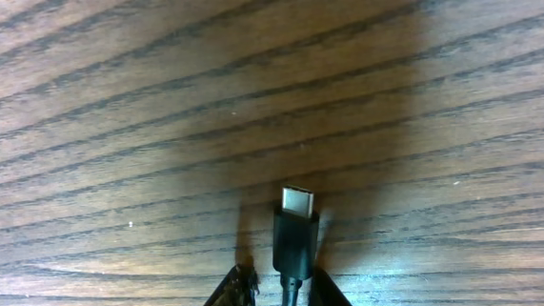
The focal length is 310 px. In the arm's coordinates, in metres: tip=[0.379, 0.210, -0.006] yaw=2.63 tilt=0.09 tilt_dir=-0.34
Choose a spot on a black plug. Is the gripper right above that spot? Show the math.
Black plug: pixel (297, 219)
Where the gripper would land: (284, 283)
Offset right in the image: about 0.003 m
Offset up in the image: about 0.025 m
Image right, in the arm's axes = (cos(yaw), sin(yaw)) = (cos(2.63), sin(2.63)) = (-0.872, 0.490)
Image up, in the arm's axes = (-sin(yaw), cos(yaw)) = (-0.490, -0.872)
Move = offset right * image right + offset up * image up = 0.003 * (-0.872, 0.490) + 0.025 * (-0.490, -0.872) = (-0.015, -0.020) m
New position = tip + move = (0.379, 0.210) + (-0.015, -0.020) = (0.364, 0.190) m
Distance to move = sqrt((-0.015)^2 + (-0.020)^2) = 0.025 m
Lined up (within 0.02 m)? 0.025 >= 0.02, so no
